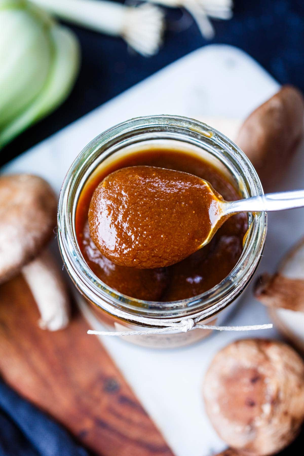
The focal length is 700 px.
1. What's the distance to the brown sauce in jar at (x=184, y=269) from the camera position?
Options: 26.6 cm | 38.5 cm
26.6 cm
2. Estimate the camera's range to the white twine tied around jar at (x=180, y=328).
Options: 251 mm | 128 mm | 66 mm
251 mm
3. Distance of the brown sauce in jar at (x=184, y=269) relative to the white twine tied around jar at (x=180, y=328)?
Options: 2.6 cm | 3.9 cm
2.6 cm
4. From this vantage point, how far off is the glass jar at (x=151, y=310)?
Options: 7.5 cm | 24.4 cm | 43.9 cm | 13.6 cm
24.4 cm
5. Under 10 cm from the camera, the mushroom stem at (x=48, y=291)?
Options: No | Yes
No
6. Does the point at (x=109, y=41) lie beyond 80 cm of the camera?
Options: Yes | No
No
